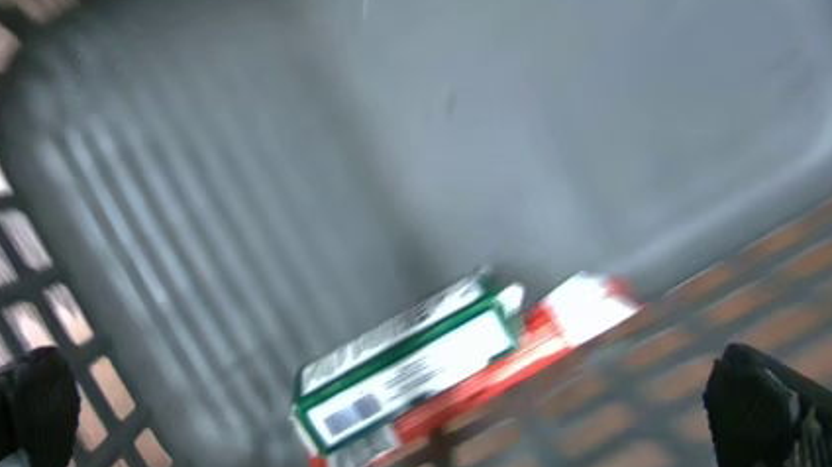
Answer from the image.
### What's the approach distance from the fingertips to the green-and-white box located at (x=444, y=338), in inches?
roughly 5.0 in

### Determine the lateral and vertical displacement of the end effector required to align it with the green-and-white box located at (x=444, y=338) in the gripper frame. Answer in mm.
20 mm to the right / 108 mm down

